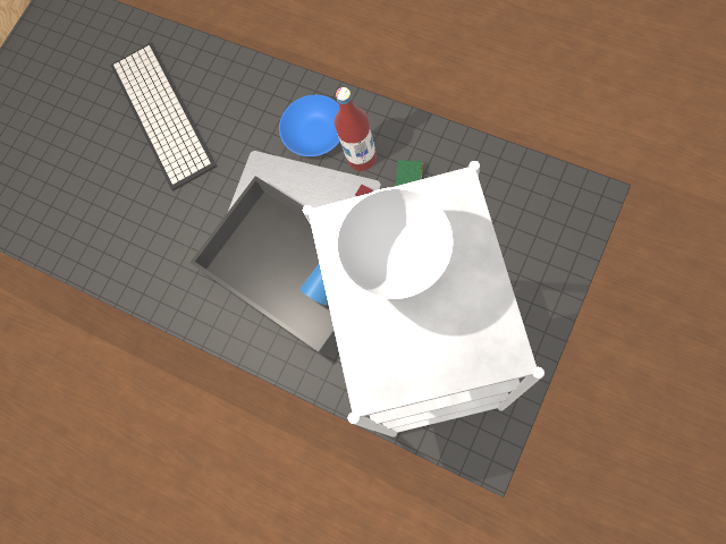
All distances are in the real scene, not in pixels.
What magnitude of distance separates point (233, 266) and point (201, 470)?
925mm

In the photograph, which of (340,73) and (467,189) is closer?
(467,189)

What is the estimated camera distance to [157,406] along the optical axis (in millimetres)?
2270

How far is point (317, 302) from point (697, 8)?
1.906 meters

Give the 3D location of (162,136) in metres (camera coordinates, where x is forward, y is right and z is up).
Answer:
(1.712, -0.523, 0.354)

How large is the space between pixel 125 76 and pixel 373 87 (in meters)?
1.009

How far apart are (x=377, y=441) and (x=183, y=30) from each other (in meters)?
1.382

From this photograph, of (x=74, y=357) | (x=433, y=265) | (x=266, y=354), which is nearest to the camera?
(x=433, y=265)

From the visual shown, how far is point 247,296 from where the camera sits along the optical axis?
157.7cm

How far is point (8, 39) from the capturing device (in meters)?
1.885

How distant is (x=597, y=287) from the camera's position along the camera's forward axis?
7.177ft

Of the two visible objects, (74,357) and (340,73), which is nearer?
(74,357)

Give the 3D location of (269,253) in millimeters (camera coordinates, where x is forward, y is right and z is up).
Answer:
(1600, -229, 46)

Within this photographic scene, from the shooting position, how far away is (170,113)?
1.731 meters

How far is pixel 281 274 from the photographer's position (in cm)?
158.1

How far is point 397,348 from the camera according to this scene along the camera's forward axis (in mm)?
864

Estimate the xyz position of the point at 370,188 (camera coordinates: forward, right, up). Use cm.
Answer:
(158.2, 1.8, 20.1)

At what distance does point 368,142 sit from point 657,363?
4.095 feet

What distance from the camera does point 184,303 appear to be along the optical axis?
159.8 centimetres

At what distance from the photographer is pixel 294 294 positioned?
1564 millimetres

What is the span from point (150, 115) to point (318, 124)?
1.488ft

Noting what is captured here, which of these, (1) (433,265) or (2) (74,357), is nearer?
(1) (433,265)

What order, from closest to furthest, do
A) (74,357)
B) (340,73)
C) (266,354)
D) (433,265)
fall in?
(433,265) < (266,354) < (74,357) < (340,73)
